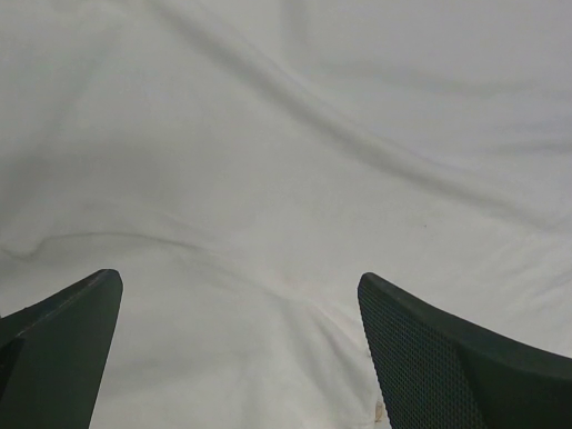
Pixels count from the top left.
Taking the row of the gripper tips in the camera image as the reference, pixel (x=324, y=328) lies below it.
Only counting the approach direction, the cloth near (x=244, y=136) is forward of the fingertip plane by 11 cm.
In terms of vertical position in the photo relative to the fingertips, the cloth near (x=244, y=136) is further up.
